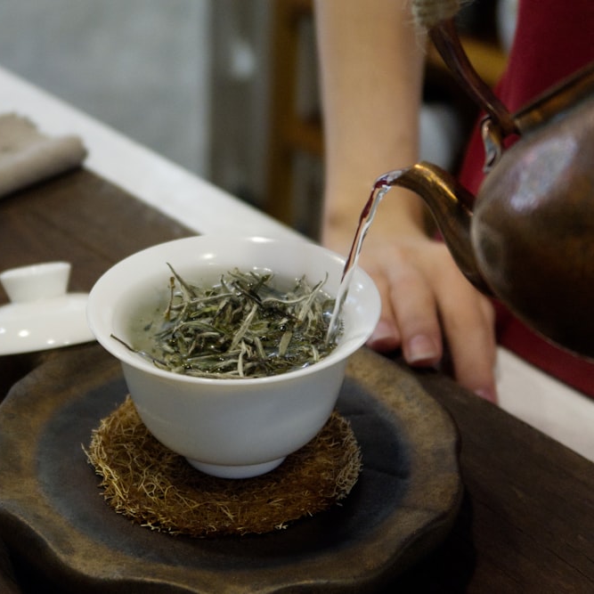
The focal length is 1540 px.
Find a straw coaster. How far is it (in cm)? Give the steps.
Location: (211, 497)
Opposite edges: (96, 473), (353, 484)
Span in pixels = sqrt((353 - 96)^2 + (484 - 473)^2) = 257 px
True span ≈ 9.5 cm
Distance = focal length * true span / span in pixels = 1540 * 9.5 / 257 = 56.9 cm
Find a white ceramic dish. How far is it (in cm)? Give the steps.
Location: (240, 403)
Opposite edges: (93, 288), (333, 406)
Span in pixels = sqrt((333 - 93)^2 + (406 - 288)^2) = 267 px
True span ≈ 9.6 cm
Distance = focal length * true span / span in pixels = 1540 * 9.6 / 267 = 55.4 cm
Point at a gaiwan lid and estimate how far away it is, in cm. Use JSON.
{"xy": [29, 315], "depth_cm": 65.4}
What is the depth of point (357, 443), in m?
0.586
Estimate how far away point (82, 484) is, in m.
0.569
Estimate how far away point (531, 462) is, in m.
0.598
